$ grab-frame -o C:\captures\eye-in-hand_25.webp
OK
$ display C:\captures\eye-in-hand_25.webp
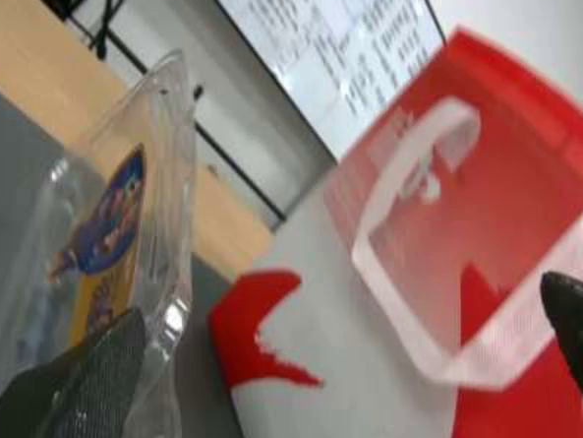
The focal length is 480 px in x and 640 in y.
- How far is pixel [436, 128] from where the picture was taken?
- Along the camera's viewing axis, pixel [436, 128] is 306 mm out.
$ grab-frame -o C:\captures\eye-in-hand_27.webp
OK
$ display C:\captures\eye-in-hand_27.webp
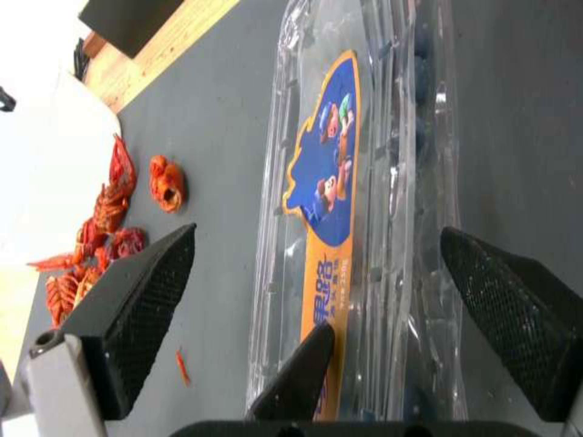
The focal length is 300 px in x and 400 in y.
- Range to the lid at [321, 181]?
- Looking through the camera, the lid at [321, 181] is about 154 mm away.
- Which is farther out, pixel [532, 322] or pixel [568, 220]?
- Checking pixel [532, 322] against pixel [568, 220], the farther from the camera turns out to be pixel [568, 220].
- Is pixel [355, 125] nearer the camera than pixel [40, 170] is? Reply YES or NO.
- YES
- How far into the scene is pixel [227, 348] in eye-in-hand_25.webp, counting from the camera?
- The camera sees pixel [227, 348] in eye-in-hand_25.webp at a depth of 402 mm.
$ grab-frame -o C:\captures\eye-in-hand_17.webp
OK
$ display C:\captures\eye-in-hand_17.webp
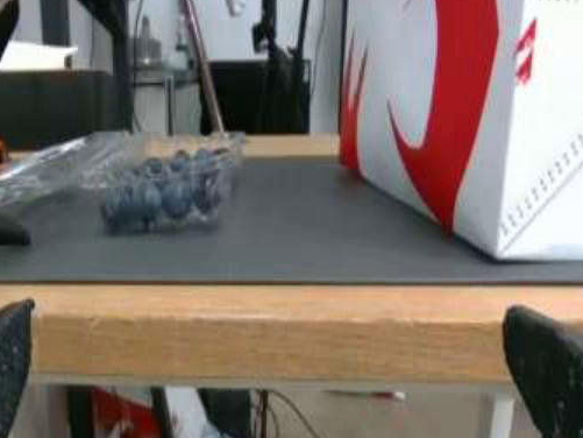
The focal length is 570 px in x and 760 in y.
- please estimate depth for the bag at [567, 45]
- The camera is separated from the bag at [567, 45] by 286 mm.
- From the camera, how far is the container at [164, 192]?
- The distance from the camera to the container at [164, 192] is 344 mm.
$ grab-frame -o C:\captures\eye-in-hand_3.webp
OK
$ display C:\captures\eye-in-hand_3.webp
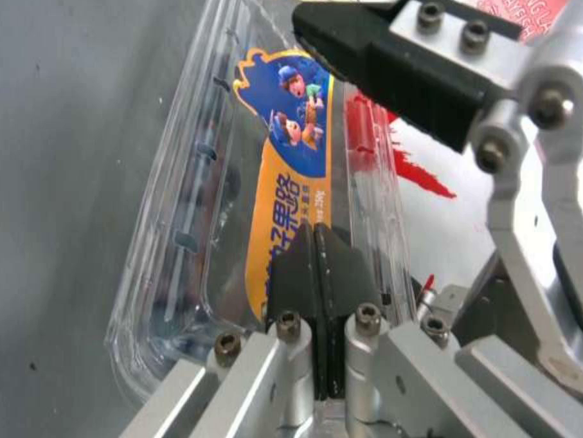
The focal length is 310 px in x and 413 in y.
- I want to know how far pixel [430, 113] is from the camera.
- The range from the camera to pixel [430, 113] is 69 mm.
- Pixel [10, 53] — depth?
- In this image, the depth of pixel [10, 53] is roughly 110 mm.
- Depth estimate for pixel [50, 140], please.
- The picture puts pixel [50, 140] at a depth of 111 mm.
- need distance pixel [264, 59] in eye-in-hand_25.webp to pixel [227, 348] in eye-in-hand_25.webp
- A straight line from pixel [264, 59] in eye-in-hand_25.webp to pixel [227, 348] in eye-in-hand_25.webp would be 2459 mm long.
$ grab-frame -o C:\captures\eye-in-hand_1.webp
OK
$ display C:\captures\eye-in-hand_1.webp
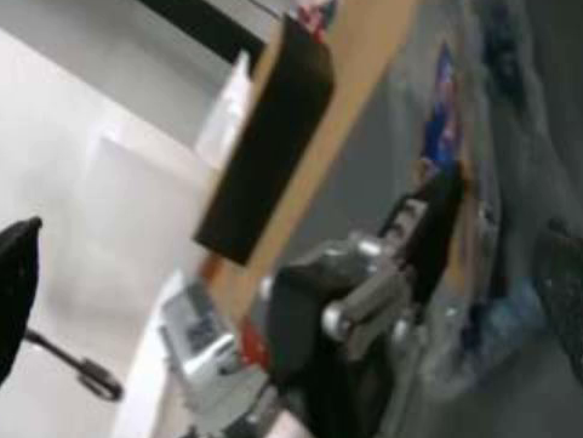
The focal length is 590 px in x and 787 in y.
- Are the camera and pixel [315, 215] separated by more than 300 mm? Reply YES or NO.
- YES
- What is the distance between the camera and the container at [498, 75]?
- Seen from the camera, the container at [498, 75] lies at a depth of 374 mm.
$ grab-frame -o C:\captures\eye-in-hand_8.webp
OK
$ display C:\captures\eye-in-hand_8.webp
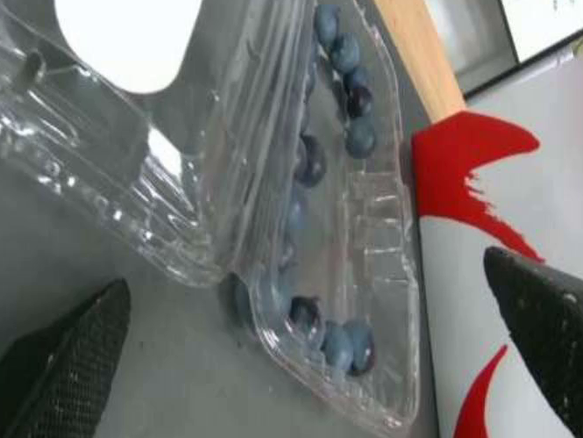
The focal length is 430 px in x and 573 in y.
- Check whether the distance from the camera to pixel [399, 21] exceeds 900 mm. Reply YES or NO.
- NO
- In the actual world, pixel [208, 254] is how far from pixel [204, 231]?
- Going straight from pixel [208, 254] to pixel [204, 231] covers 6 mm.
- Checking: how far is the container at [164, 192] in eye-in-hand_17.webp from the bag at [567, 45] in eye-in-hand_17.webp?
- The segment joining the container at [164, 192] in eye-in-hand_17.webp and the bag at [567, 45] in eye-in-hand_17.webp has a length of 217 mm.
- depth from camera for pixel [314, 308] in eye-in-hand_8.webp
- Seen from the camera, pixel [314, 308] in eye-in-hand_8.webp lies at a depth of 171 mm.
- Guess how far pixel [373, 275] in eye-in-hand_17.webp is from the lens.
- The camera is separated from pixel [373, 275] in eye-in-hand_17.webp by 279 mm.
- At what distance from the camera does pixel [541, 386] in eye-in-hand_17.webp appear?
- Looking through the camera, pixel [541, 386] in eye-in-hand_17.webp is about 110 mm away.
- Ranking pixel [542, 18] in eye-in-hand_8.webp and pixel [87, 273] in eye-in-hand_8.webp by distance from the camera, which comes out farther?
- Out of pixel [542, 18] in eye-in-hand_8.webp and pixel [87, 273] in eye-in-hand_8.webp, the one further from the camera is pixel [542, 18] in eye-in-hand_8.webp.
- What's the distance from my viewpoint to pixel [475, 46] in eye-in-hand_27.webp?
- Relative to the camera, pixel [475, 46] in eye-in-hand_27.webp sits at a depth of 164 mm.
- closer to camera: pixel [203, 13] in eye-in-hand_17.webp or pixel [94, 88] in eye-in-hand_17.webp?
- In the comparison between pixel [203, 13] in eye-in-hand_17.webp and pixel [94, 88] in eye-in-hand_17.webp, the closer to the camera is pixel [94, 88] in eye-in-hand_17.webp.
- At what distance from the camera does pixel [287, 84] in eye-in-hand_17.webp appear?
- Pixel [287, 84] in eye-in-hand_17.webp sits 2123 mm from the camera.
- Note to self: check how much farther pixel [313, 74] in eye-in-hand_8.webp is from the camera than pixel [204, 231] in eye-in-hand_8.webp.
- Subtracting the depth of pixel [204, 231] in eye-in-hand_8.webp from that of pixel [313, 74] in eye-in-hand_8.webp gives 95 mm.
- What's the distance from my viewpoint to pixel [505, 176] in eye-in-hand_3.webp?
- The estimated depth of pixel [505, 176] in eye-in-hand_3.webp from the camera is 60 mm.
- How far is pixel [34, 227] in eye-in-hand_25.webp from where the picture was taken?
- Along the camera's viewing axis, pixel [34, 227] in eye-in-hand_25.webp is 307 mm out.
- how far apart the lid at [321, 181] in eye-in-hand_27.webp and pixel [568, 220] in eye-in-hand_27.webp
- The estimated distance from pixel [568, 220] in eye-in-hand_27.webp to the lid at [321, 181] in eye-in-hand_27.webp is 107 mm.
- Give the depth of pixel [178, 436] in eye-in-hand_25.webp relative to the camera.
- The distance between the lens and pixel [178, 436] in eye-in-hand_25.webp is 264 mm.
